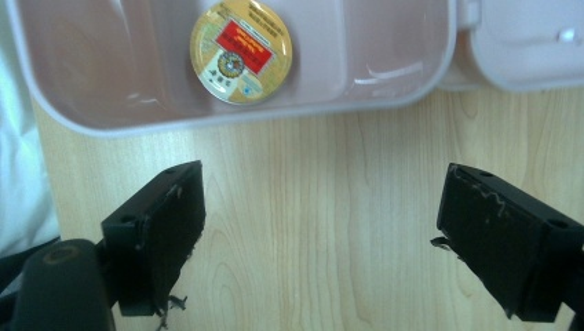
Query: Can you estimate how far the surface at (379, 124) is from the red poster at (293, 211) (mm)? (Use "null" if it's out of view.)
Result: null
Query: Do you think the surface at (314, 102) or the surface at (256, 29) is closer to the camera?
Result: The surface at (256, 29).
